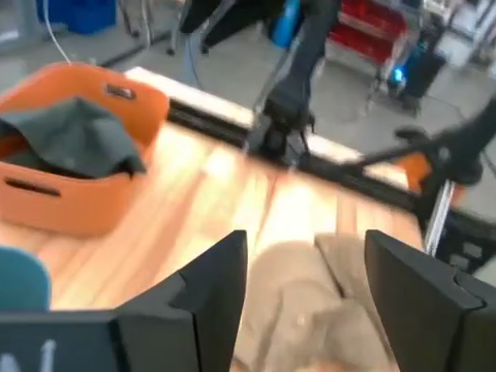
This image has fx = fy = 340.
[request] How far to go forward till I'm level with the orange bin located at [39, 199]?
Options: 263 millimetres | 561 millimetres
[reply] 263 millimetres
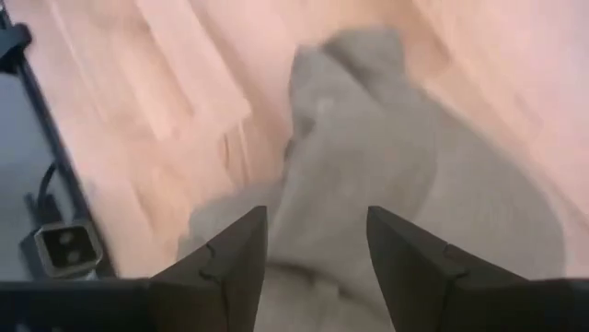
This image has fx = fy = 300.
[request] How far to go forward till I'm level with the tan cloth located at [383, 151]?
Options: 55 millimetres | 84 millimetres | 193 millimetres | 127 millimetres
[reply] 55 millimetres
